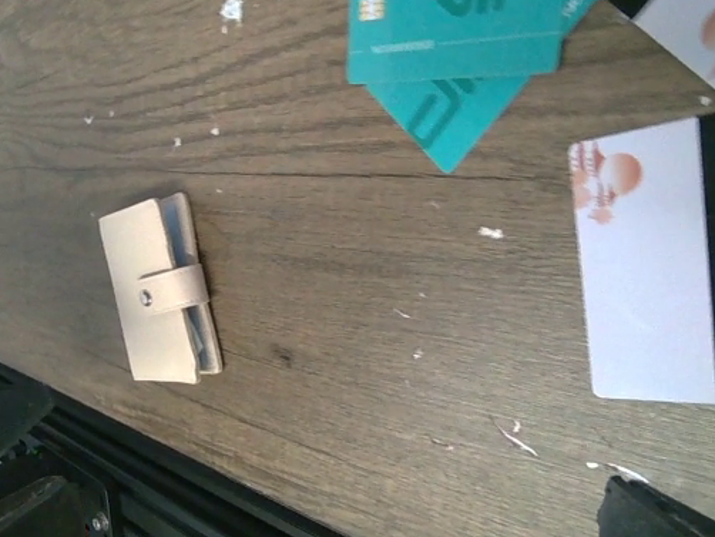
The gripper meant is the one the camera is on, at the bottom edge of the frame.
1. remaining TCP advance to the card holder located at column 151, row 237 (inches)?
Looks like 8.8 in.
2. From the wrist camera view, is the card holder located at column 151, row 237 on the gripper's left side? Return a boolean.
True
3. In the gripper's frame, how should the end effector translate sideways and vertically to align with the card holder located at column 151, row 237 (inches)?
Go 4.2 in to the left and 0.9 in down.
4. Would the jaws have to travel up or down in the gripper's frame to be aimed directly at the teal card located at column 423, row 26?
To aim directly at the teal card located at column 423, row 26, the end effector must shift, in its own frame, up.
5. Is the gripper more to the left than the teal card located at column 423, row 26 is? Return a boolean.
True
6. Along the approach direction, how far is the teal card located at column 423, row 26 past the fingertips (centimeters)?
The teal card located at column 423, row 26: 15.8 cm.
